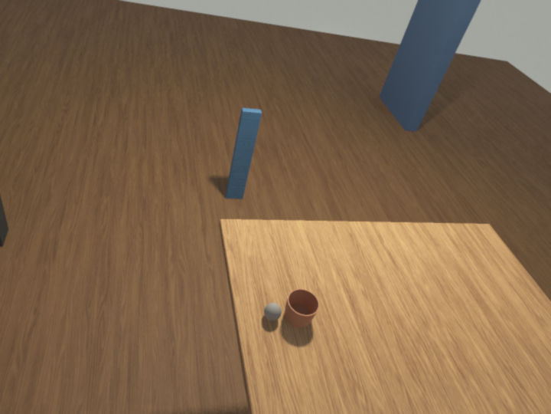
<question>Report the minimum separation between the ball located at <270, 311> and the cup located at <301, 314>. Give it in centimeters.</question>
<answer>1</answer>
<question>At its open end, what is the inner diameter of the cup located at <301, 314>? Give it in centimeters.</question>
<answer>8</answer>
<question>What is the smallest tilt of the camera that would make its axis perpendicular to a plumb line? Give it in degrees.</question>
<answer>39</answer>
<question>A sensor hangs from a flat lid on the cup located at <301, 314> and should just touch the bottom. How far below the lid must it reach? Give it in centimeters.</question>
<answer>5</answer>
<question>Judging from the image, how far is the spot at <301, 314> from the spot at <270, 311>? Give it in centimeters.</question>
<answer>8</answer>
